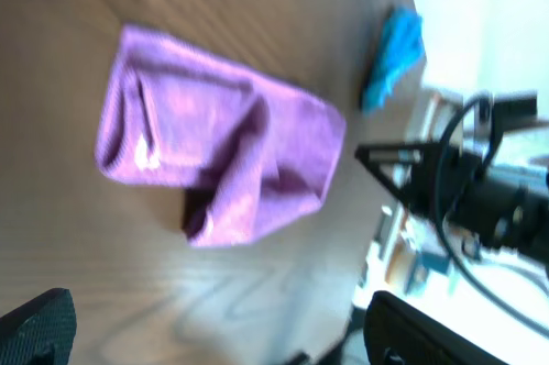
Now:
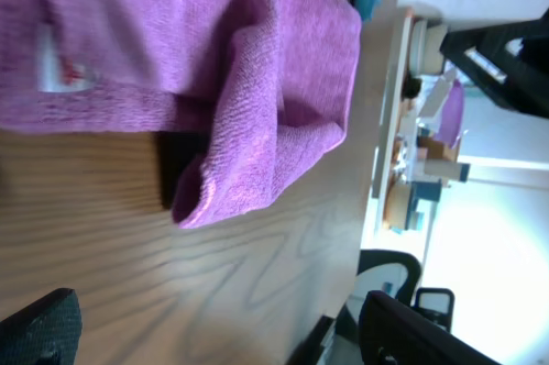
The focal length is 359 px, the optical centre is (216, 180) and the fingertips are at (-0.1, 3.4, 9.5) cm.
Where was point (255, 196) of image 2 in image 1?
[241, 235]
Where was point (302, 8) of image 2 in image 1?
[301, 114]
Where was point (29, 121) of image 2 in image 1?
[129, 178]
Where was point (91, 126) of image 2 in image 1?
[155, 183]
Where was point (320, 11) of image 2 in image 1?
[314, 117]
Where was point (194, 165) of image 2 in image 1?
[203, 209]
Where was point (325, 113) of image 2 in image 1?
[311, 185]
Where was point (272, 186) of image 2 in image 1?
[253, 230]
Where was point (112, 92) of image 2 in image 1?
[168, 167]
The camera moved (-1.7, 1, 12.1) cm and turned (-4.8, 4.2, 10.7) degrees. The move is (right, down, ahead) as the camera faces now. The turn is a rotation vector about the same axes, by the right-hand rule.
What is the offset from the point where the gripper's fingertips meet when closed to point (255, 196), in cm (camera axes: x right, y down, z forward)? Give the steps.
Same point in image 1: (241, 235)
Lens distortion: small
With the camera's turn undone = (241, 235) rotated by (4.8, -4.2, -10.7) degrees = (222, 201)
Parallax in x = 222 - 255 = -33 px
Pixels from centre = 222 - 216 = 6 px
Depth = (focal length × move right - pixels from centre × move ahead) / parallax = (359 × (-1.7) - 6 × 12.1) / (-33) = (-610.3 - 72.6) / (-33) = -682.9 / (-33) = 20.7 cm
Right of the camera = (x - centre x) × depth / focal length = (255 - 216) × 20.7 / 359 = 2.2 cm
Down from the camera = (y - centre y) × depth / focal length = (196 - 180) × 20.7 / 359 = 0.9 cm
From the fingertips = (right, down, depth) - fingertips = (2.2, 0.9, 20.7) - (-0.1, 3.4, 9.5) = (2.3, -2.5, 11.2) cm
Would closing now pinch that exact spot? no
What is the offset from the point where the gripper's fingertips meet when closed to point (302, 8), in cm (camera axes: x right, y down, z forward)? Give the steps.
Same point in image 1: (301, 114)
Lens distortion: small
With the camera's turn undone = (301, 114) rotated by (4.8, -4.2, -10.7) degrees = (259, 71)
Parallax in y = 71 - 8 = 63 px
Pixels from centre = 71 - 180 = -109 px
Depth = (focal length × move down - pixels from centre × move ahead) / parallax = (359 × 1 - (-109) × 12.1) / 63 = (359 - (-1318.9)) / 63 = 1677.9 / 63 = 26.6 cm
Right of the camera ≈ 6.4 cm
Down from the camera ≈ -13.0 cm
From the fingertips = (right, down, depth) - fingertips = (6.4, -13.0, 26.6) - (-0.1, 3.4, 9.5) = (6.5, -16.4, 17.1) cm
Would closing now pinch that exact spot? no
